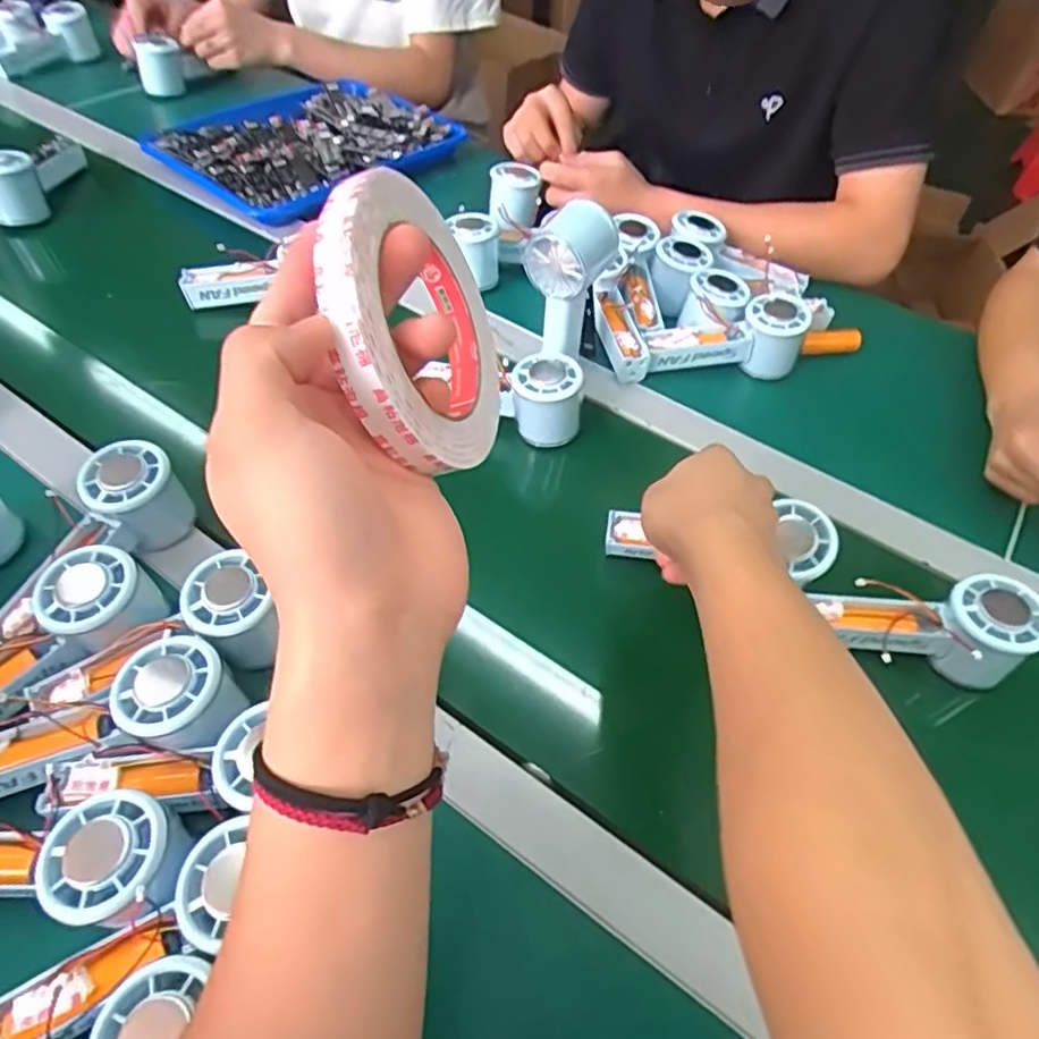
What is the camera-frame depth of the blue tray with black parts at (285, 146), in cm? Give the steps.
Opposite edges: (143, 146), (466, 132)
Actual size across the view: about 38.6 cm
Apparent size = sqrt((466 - 143)^2 + (146 - 132)^2) = 323 px
Focal length: about 700 px
Depth = focal length * actual size / apparent size = 700 * 38.6 / 323 = 83.7 cm
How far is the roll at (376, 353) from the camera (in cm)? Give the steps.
Opposite edges: (366, 170), (448, 473)
Actual size across the view: about 12.3 cm
Apparent size = sqrt((448 - 366)^2 + (473 - 170)^2) = 314 px
Depth = focal length * actual size / apparent size = 700 * 12.3 / 314 = 27.4 cm
